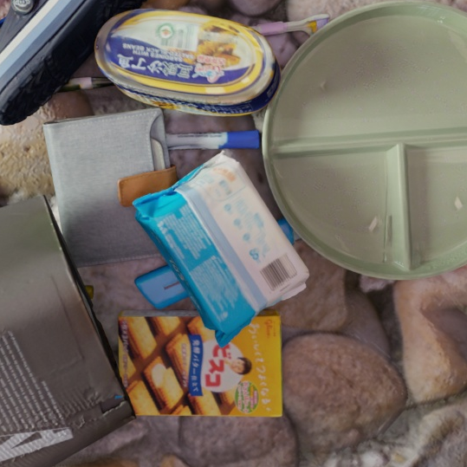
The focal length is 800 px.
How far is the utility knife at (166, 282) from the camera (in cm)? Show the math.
Opposite edges: (143, 295), (294, 233)
True size parallel to the image plane ~ 14.1 cm
Size in the image = sqrt((294 - 143)**2 + (295 - 233)**2) = 163 px
Depth = focal length * true size / size in the image = 800 * 14.1 / 163 = 69.2 cm
